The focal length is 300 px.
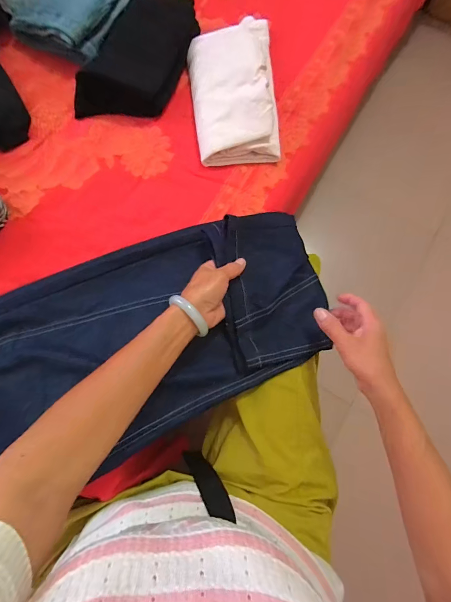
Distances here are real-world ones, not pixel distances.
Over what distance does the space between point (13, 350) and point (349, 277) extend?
1.03m

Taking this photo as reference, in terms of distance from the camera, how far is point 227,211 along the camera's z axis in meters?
0.48

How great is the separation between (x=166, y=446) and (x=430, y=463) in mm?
470

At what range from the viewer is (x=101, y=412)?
0.30 metres

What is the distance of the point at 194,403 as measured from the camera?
0.42m

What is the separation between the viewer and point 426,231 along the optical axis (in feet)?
3.14

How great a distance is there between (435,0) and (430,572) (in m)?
1.68

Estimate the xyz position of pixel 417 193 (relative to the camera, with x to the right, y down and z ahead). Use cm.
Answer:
(63.5, -35.6, 99.7)

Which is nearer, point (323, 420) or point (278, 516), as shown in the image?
point (278, 516)

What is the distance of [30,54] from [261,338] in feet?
2.18

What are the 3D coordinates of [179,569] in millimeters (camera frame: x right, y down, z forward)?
(-33, 191, 215)

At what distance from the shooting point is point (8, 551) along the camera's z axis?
8.37 inches

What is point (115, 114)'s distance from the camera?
54.1 cm

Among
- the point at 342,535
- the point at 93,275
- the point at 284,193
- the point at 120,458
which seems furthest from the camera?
the point at 342,535

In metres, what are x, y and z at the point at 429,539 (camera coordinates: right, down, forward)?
(0.208, 0.243, 0.308)

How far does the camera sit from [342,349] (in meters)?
0.38

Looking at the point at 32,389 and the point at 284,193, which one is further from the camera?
the point at 284,193

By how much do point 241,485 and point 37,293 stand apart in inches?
15.49

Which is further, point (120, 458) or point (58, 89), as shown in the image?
point (58, 89)

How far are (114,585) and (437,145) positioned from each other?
1.33 m

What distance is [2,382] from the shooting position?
0.42m

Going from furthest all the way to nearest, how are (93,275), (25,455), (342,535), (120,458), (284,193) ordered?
(342,535) → (284,193) → (93,275) → (120,458) → (25,455)

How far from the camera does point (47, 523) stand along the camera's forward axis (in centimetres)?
26.1
